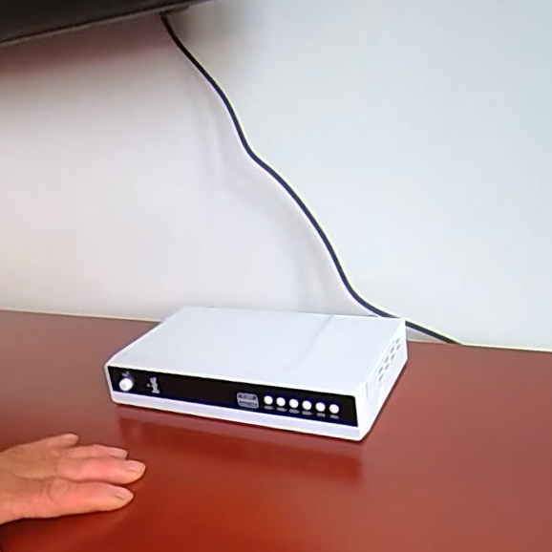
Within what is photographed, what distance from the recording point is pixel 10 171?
99.4 centimetres

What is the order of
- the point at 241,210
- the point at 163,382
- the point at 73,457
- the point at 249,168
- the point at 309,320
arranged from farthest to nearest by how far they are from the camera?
1. the point at 241,210
2. the point at 249,168
3. the point at 309,320
4. the point at 163,382
5. the point at 73,457

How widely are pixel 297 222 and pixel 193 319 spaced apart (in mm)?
154

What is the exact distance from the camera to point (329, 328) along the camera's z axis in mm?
520

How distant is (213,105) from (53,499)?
1.384 feet

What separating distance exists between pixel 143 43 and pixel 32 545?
54.7 cm

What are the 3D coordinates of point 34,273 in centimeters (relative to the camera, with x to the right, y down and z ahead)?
(-42.2, -0.4, 100.2)

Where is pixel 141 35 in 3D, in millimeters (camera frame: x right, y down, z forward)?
(-157, -281, 669)

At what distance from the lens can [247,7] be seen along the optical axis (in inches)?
17.98

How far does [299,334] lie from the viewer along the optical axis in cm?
54.4

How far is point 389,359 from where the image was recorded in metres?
0.431

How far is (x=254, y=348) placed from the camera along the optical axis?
0.582 m

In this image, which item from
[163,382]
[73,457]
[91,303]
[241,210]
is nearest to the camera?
[73,457]

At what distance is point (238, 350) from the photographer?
59.6 centimetres

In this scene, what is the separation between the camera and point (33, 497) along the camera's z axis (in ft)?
1.104

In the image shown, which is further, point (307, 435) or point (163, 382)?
point (163, 382)

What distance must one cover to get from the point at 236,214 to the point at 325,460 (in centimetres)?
34.9

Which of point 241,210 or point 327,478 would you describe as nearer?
point 327,478

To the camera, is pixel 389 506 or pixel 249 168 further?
pixel 249 168

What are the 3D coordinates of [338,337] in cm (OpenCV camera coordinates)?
(5.7, 5.6, 52.0)

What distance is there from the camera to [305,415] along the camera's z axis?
39.5cm

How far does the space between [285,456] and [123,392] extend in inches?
5.75
